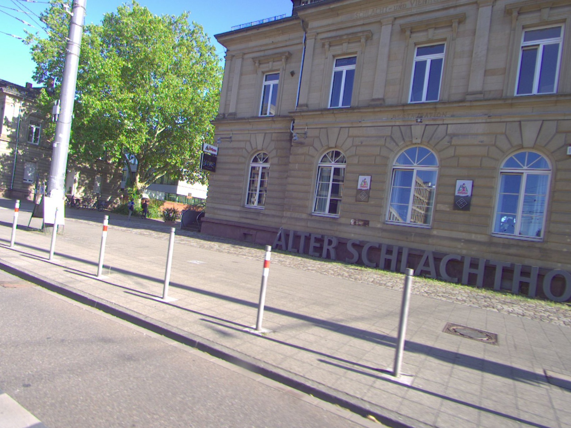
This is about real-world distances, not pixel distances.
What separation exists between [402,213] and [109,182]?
38857mm

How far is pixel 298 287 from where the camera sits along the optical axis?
778cm

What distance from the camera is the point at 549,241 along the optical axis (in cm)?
1081

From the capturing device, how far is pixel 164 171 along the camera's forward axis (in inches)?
1824

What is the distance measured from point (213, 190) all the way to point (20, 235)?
9350mm

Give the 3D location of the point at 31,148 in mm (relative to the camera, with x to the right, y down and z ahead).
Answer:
(-25664, -6317, 34790)

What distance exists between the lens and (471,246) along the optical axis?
38.7 ft

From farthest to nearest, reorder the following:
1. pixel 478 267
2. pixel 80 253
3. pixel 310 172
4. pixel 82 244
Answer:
pixel 310 172, pixel 478 267, pixel 82 244, pixel 80 253

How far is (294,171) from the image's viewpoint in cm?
1550

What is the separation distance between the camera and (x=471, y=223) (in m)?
11.9

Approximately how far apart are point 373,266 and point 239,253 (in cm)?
492

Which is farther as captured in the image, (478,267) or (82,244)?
(478,267)

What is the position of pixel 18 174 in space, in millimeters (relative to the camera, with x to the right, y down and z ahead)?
(-26476, -3763, 34022)

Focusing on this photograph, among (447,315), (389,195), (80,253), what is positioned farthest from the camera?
(389,195)

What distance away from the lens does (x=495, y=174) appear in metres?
11.7

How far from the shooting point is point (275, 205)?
16513mm

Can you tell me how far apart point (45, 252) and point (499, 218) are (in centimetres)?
1349

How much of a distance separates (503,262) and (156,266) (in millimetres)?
10115

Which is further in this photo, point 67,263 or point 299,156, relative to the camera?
point 299,156

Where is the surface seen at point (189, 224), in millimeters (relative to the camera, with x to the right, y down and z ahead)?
(-5547, 578, 20112)

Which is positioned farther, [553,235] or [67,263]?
[553,235]

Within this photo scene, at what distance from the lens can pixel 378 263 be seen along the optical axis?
13.3m

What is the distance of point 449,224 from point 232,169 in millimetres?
10499
